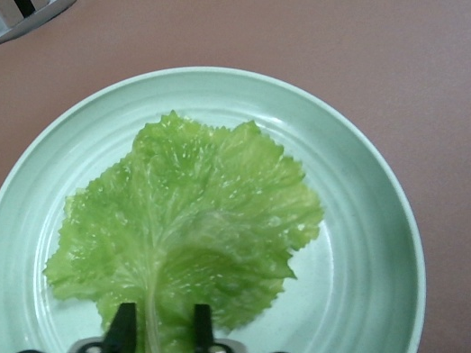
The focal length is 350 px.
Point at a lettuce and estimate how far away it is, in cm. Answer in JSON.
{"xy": [192, 212], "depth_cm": 16.4}
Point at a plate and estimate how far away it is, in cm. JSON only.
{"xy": [362, 282], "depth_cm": 15.7}
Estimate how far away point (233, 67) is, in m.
0.23
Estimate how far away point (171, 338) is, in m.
0.15
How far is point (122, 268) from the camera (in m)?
0.16
